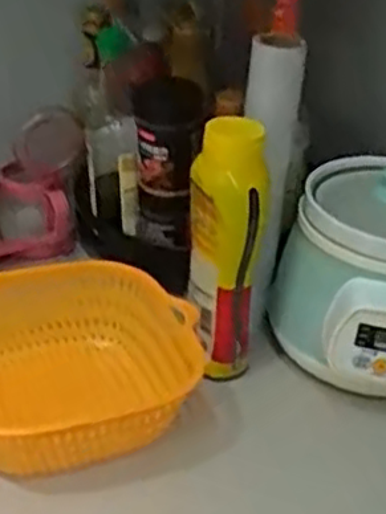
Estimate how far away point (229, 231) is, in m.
0.74
